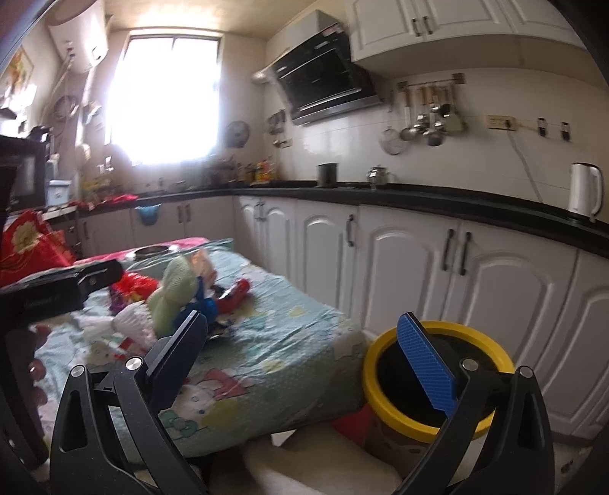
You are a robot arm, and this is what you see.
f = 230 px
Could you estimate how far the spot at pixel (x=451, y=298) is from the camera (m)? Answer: 0.61
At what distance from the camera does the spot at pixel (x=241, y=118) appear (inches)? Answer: 85
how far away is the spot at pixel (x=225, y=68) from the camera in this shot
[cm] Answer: 191
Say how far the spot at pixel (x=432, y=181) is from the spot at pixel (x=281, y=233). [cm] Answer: 91
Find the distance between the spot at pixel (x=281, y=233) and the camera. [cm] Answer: 133
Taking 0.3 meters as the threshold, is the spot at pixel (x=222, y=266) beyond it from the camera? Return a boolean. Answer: True
